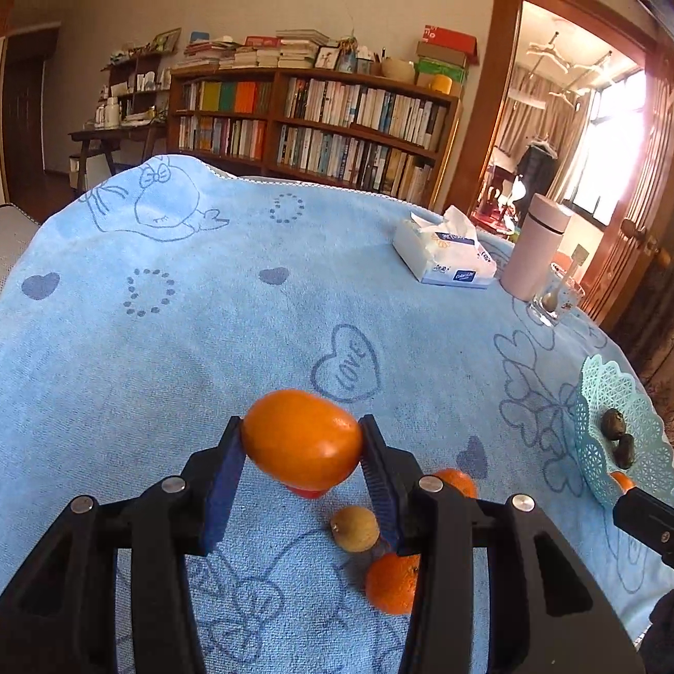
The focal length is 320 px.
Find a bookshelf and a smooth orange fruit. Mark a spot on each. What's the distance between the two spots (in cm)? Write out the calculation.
Bookshelf: at (246, 120), depth ≈ 138.7 cm
Smooth orange fruit: at (297, 436), depth ≈ 9.8 cm
Gap across the image ≈ 124.5 cm
Depth gap = 138.7 − 9.8 = 128.9 cm
Straight-line distance = √(gap across the image² + depth gap²) = √(124.5² + 128.9²) = 179.2 cm
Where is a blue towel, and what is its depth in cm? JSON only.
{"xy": [182, 293], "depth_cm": 27.5}
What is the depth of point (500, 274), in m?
0.45
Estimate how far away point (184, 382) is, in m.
0.21
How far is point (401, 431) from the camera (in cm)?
21.7
